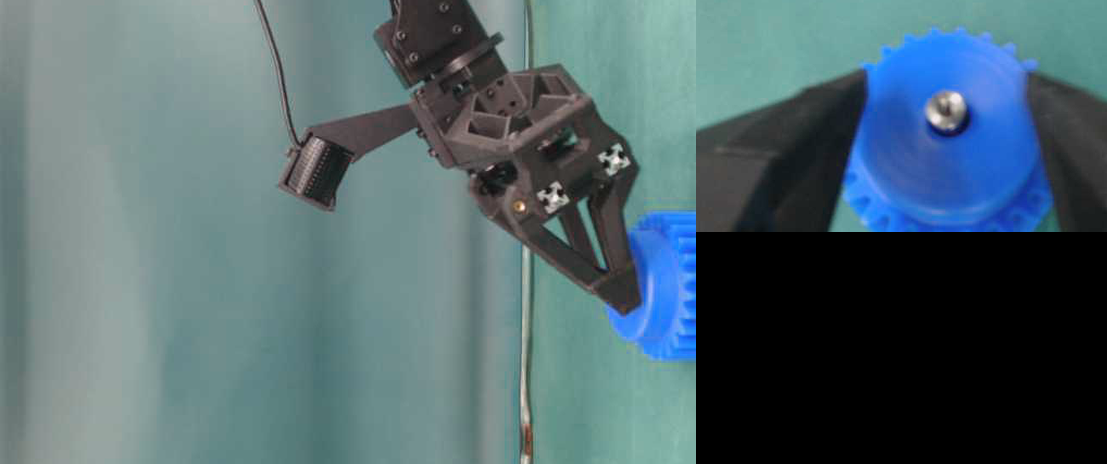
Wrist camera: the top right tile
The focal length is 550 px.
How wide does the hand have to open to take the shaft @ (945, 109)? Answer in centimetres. 1.3
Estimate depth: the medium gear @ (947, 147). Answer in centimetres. 16.5
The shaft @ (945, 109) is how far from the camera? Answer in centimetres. 16.6
